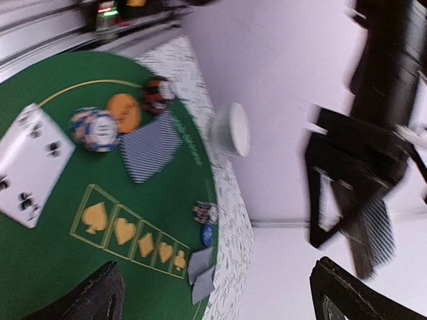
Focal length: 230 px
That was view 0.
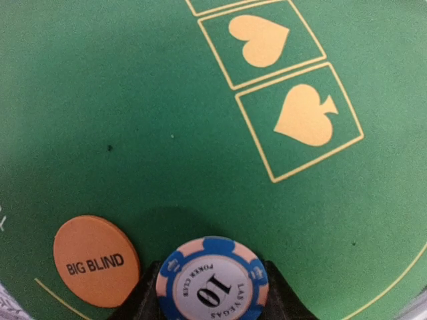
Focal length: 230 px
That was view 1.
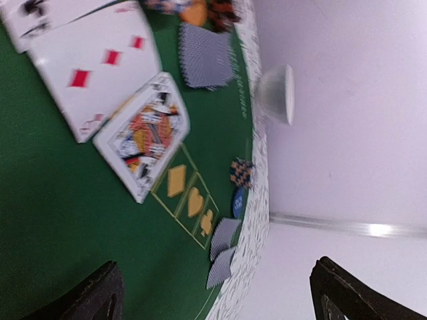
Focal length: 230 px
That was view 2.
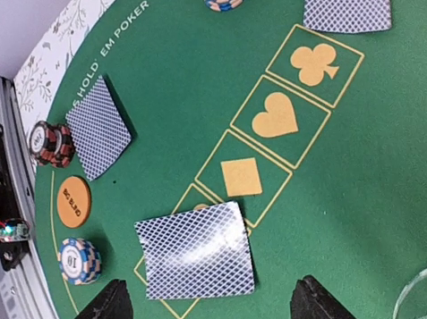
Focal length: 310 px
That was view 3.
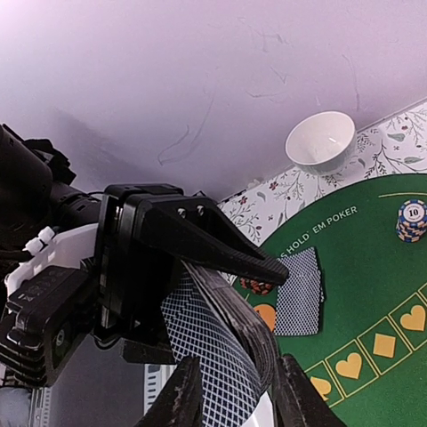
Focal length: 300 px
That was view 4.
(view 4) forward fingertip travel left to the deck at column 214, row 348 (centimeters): 2.3
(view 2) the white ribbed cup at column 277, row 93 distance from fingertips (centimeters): 34.1
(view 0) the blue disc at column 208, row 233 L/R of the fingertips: left
